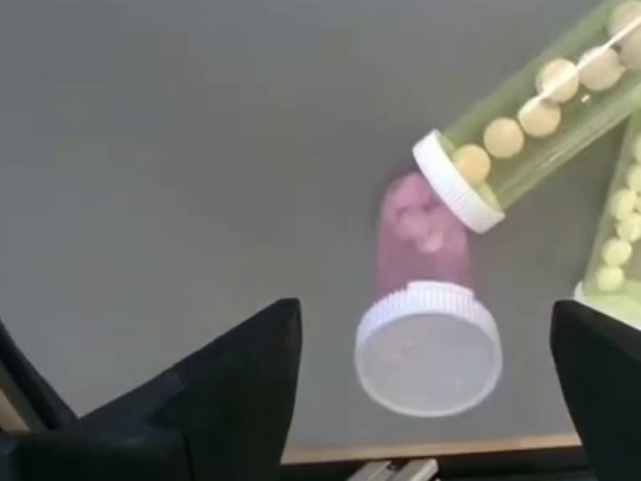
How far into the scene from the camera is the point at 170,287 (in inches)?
7.09

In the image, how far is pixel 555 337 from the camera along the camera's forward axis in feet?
0.329

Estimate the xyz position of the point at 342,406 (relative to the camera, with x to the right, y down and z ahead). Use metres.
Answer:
(0.008, 0.061, 0.198)

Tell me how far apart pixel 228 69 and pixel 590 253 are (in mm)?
110

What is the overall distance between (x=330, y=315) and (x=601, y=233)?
86 millimetres

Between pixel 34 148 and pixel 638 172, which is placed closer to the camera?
pixel 638 172

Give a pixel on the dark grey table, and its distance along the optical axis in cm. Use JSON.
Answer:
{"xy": [142, 123], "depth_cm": 15.0}

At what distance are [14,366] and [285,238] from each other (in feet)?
0.370

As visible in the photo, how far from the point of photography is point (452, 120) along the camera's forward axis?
13.8cm

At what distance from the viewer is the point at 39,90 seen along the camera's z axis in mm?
149

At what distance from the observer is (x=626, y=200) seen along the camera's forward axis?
13.0cm

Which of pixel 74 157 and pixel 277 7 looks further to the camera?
pixel 74 157

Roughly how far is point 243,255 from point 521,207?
84mm

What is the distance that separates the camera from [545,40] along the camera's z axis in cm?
12.5

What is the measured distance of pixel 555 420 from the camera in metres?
0.187

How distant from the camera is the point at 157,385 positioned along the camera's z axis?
0.238ft

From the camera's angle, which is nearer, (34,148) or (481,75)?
(481,75)

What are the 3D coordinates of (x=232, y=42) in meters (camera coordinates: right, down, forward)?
(-0.022, -0.049, 0.136)

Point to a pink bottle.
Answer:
(425, 323)
